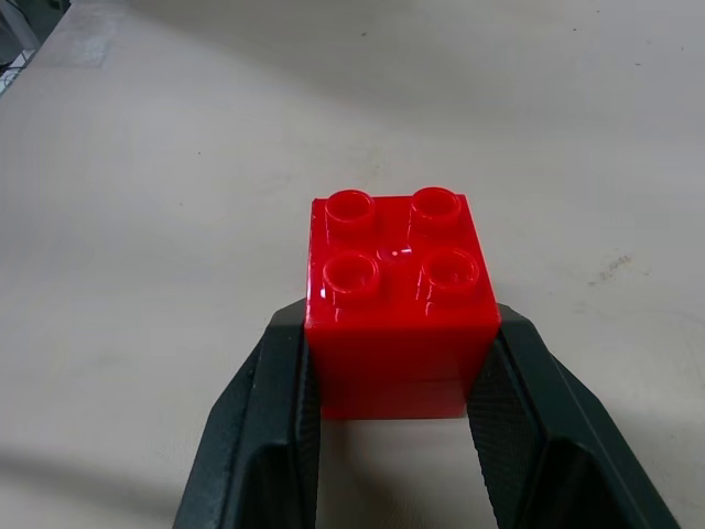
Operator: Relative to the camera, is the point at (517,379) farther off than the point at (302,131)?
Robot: No
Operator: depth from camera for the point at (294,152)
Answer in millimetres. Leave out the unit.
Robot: 151
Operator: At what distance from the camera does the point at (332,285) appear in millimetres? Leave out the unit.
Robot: 71
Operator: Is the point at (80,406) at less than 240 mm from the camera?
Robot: Yes
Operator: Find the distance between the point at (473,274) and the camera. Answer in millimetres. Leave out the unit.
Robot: 72
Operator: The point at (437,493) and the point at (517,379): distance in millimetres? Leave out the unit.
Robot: 39
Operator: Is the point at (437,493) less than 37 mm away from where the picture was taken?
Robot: No
